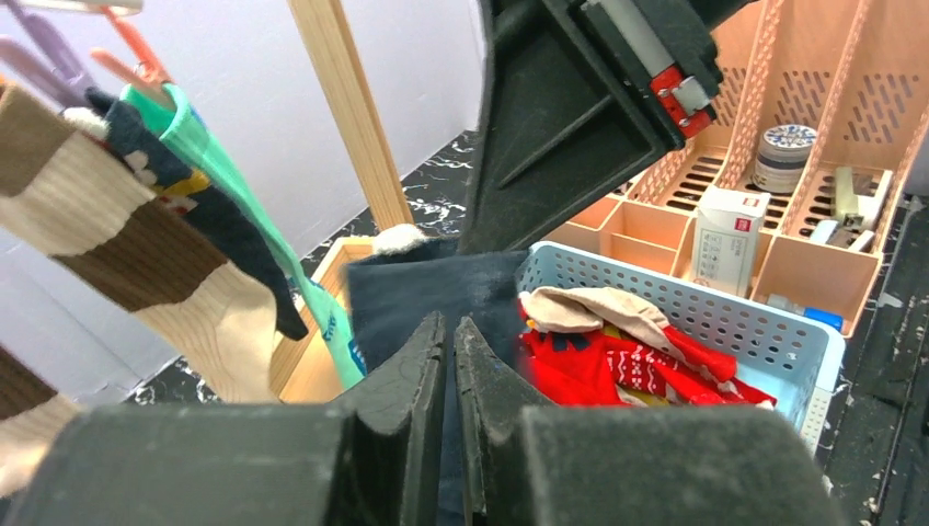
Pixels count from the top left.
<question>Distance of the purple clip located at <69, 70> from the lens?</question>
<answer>0.247 meters</answer>
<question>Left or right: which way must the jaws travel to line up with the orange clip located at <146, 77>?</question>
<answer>left</answer>
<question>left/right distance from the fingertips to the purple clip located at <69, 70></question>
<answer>0.202 meters left</answer>
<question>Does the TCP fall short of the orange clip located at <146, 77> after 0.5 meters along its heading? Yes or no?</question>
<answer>no</answer>
